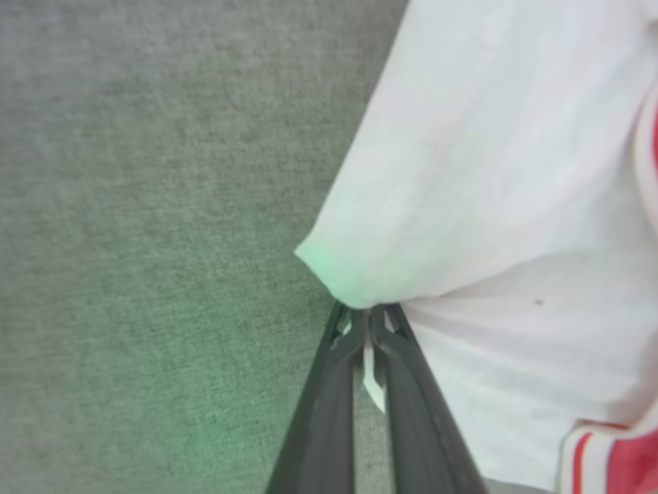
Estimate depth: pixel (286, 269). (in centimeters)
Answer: I'd estimate 9.2 centimeters.
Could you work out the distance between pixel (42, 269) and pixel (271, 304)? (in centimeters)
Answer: I get 5.8 centimeters.
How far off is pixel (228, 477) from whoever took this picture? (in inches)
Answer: Roughly 4.4 inches.
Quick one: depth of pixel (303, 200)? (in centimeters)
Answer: Depth: 8.7 centimeters.
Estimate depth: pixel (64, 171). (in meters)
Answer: 0.085 meters or so.
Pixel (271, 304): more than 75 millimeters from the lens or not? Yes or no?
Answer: Yes.
